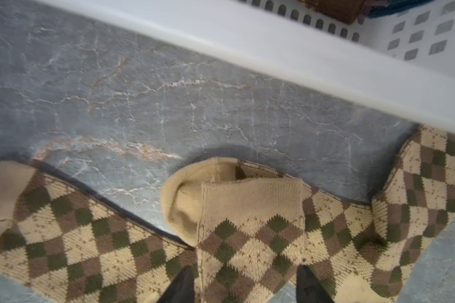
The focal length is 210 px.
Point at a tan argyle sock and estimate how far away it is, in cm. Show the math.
Position in the image: (56, 241)
Endpoints: (44, 295), (94, 200)
Span in pixels = sqrt((94 - 44)^2 + (295 - 200)^2) = 107 px
Physical span ≈ 7.8 cm
Distance from the camera = focal length * physical span / span in pixels = 210 * 7.8 / 107 = 15.3 cm
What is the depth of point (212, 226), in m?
0.142
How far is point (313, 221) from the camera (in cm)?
16.0
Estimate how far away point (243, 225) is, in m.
0.145
